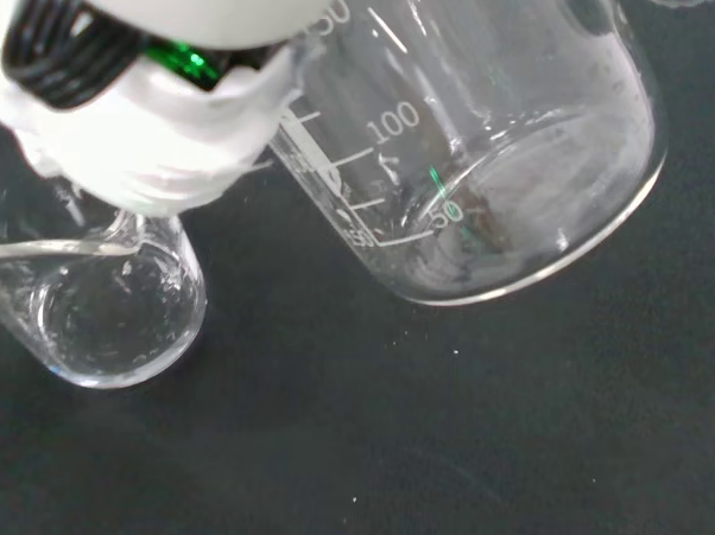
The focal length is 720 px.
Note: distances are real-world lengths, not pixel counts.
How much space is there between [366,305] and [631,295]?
0.10 metres

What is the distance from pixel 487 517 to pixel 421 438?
0.110 ft

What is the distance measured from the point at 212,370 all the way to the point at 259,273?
0.04 m

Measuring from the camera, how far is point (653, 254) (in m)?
0.29

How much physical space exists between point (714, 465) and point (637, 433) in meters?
0.03

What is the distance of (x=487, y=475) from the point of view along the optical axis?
0.25 meters

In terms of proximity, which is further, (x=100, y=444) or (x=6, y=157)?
(x=6, y=157)

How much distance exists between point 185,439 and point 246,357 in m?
0.04

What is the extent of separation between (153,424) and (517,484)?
0.416 feet

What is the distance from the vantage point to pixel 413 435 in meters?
0.25

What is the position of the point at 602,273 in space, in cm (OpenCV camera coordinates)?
(9.7, 0.2, 28.7)

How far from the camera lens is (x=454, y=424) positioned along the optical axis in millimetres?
256

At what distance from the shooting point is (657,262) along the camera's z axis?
0.29m

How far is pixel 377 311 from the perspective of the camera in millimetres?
278

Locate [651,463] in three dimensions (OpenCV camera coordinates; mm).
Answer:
(101, 67, 250)

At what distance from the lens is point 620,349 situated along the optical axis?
27.1 cm

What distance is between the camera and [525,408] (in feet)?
0.85

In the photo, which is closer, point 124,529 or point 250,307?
point 124,529

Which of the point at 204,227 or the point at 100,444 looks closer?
the point at 100,444

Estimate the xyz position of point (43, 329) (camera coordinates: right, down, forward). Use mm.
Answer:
(-115, 23, 270)

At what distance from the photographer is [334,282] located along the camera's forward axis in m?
0.28
